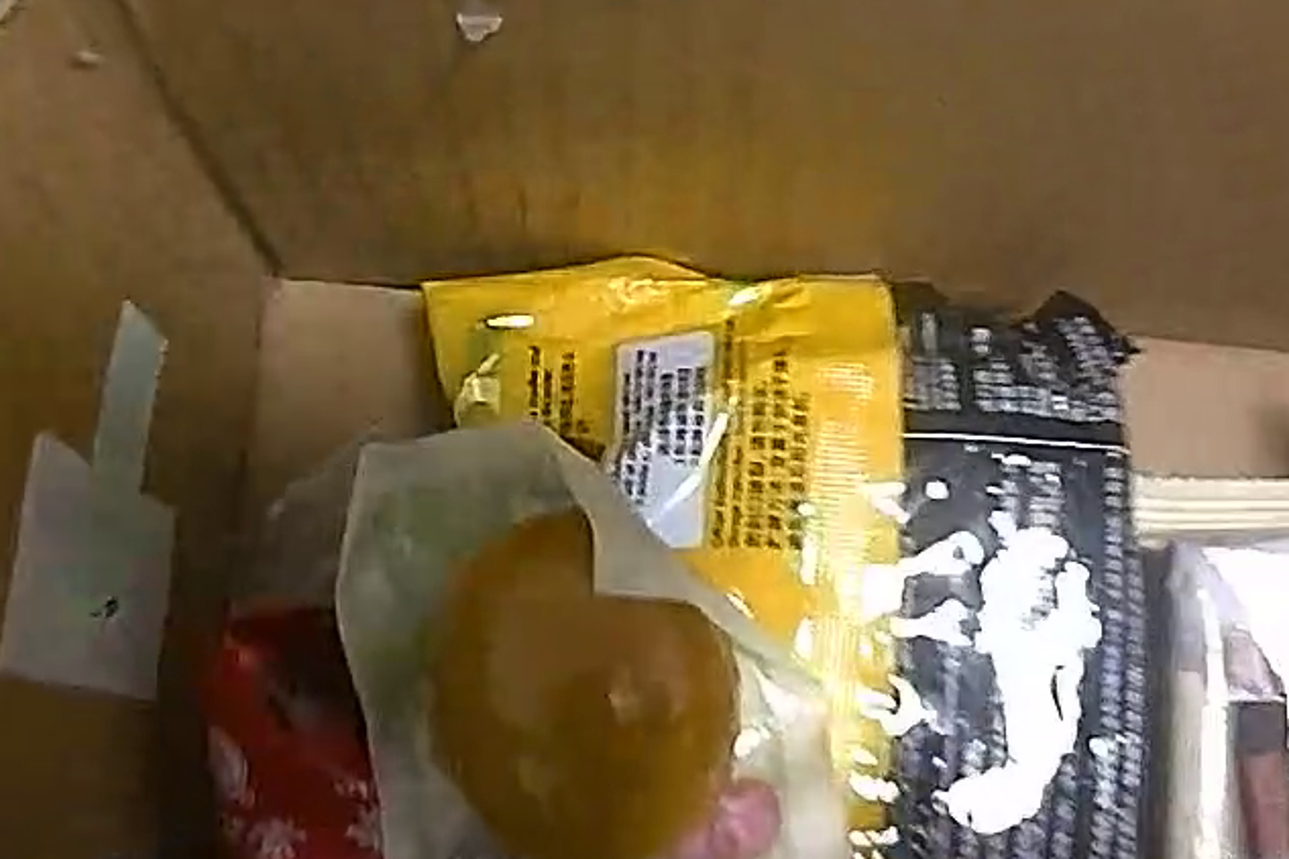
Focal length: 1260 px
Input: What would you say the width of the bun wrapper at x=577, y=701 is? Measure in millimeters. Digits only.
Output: 42
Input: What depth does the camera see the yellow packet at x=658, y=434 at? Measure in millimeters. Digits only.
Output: 165
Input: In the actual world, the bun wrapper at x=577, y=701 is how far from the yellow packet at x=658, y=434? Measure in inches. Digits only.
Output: 1.6
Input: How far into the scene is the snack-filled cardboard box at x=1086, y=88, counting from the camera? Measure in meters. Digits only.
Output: 0.137
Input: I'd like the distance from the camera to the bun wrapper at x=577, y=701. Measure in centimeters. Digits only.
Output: 14.3
